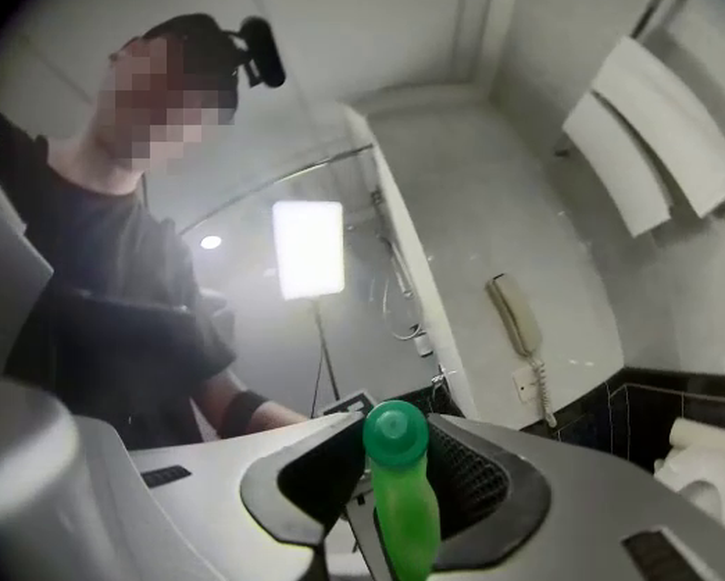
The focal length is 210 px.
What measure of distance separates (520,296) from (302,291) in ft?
2.687

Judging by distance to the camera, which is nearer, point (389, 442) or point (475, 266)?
point (389, 442)

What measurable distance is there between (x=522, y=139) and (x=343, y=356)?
1.410m

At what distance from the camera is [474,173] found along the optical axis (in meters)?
0.590

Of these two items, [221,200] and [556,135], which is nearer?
[556,135]

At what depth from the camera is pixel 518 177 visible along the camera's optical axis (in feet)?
1.836

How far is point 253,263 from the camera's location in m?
1.544

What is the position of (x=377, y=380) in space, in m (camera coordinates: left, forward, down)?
(-0.077, 1.187, 0.534)

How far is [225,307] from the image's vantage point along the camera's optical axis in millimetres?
1518

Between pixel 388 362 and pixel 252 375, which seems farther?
pixel 252 375

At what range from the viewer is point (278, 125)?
75.1 centimetres

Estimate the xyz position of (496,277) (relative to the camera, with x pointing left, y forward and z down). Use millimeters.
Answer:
(-339, 467, -38)

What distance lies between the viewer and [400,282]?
1.110 m

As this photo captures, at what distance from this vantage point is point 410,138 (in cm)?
66.3

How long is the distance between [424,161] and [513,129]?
0.459 m

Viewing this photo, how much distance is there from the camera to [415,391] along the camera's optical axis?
1126 mm

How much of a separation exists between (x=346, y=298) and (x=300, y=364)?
53.0 cm
